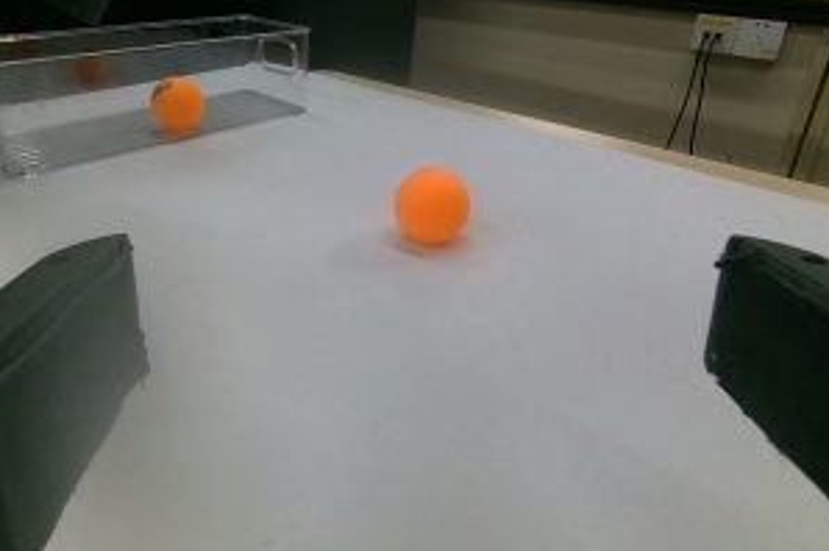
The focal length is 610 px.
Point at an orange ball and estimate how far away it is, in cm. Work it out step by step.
Location: (429, 196)
Endpoints: (432, 168), (432, 243)
Apparent span = 243 − 168 = 75 px
Actual span ≈ 3.8 cm
Depth = focal length × actual span / apparent span = 610 × 3.8 / 75 = 30.9 cm
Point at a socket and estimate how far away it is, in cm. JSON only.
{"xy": [721, 26], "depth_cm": 133.3}
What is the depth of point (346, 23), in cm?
117.7
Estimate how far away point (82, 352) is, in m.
0.074
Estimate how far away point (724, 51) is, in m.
1.344
